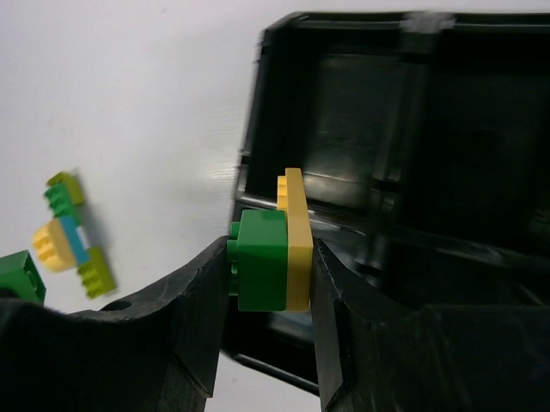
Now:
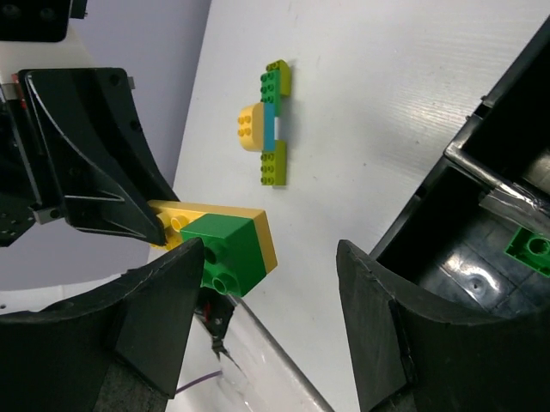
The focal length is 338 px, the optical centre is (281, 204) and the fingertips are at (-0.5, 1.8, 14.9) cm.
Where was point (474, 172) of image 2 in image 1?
[262, 205]
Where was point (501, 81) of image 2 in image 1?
[247, 136]
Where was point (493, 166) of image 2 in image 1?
[271, 195]
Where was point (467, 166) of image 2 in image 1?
[254, 202]
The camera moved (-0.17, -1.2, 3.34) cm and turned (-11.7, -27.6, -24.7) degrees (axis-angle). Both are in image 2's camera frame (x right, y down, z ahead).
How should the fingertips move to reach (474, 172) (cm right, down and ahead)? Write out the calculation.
Same point in image 1: (262, 205)
Lens distortion: small, but there's too little parallax to triangulate reliably
Depth ≈ 21.0 cm
Right of the camera = (x − centre x) × depth / focal length = (474 − 281) × 21.0 / 338 = 12.0 cm
Down from the camera = (y − centre y) × depth / focal length = (172 − 204) × 21.0 / 338 = -2.0 cm
Offset = (right, down, depth) − fingertips = (12.0, -2.0, 21.0) − (-0.5, 1.8, 14.9) = (12.5, -3.8, 6.1) cm
Between the fingers? no
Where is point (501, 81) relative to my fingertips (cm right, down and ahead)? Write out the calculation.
Same point in image 1: (247, 136)
Lens distortion: small, but there's too little parallax to triangulate reliably
Depth ≈ 20.3 cm
Right of the camera ≈ 13.4 cm
Down from the camera ≈ -7.5 cm
Offset = (right, down, depth) − fingertips = (13.4, -7.5, 20.3) − (-0.5, 1.8, 14.9) = (13.9, -9.3, 5.4) cm
Between the fingers? no
